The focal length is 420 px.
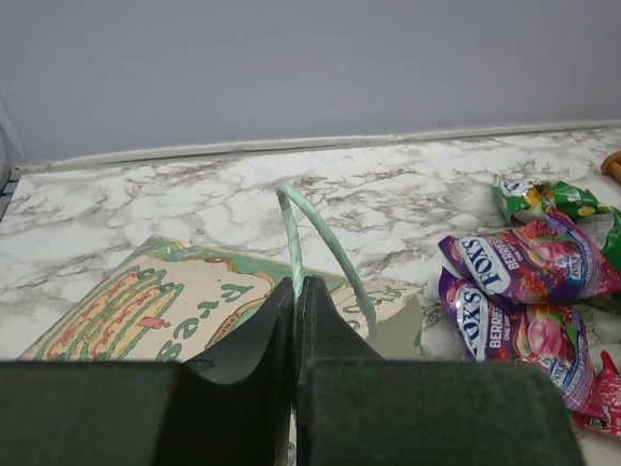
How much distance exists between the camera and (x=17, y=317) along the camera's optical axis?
1.475 feet

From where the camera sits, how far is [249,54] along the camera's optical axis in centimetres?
59.8

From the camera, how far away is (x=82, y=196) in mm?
587

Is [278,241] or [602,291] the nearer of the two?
[602,291]

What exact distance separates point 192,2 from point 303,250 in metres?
0.34

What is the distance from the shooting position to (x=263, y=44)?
59.1cm

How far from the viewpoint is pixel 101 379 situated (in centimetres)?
3.3

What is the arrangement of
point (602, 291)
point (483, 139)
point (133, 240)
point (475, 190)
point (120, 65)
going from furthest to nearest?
1. point (483, 139)
2. point (475, 190)
3. point (120, 65)
4. point (133, 240)
5. point (602, 291)

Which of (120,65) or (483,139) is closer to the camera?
(120,65)

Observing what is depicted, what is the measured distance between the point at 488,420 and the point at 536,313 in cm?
46.9

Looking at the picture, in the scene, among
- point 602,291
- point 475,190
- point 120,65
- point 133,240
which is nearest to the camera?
point 602,291

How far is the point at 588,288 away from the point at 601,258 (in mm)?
40

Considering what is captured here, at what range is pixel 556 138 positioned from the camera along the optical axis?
0.74 m

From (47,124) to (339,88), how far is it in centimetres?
43.3

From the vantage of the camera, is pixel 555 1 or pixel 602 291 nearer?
pixel 602 291

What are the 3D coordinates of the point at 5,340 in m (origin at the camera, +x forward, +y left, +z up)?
(0.431, 0.309, -0.109)

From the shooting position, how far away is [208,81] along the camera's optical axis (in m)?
0.62

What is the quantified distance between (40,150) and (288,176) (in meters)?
0.38

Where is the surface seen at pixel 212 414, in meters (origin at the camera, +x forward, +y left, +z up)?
(0.042, 0.010, -0.018)

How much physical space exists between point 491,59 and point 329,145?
0.29 meters

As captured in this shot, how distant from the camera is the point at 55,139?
0.64m

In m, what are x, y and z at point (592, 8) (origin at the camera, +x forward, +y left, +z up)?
(0.638, -0.437, 0.348)

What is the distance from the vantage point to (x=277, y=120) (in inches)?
26.83
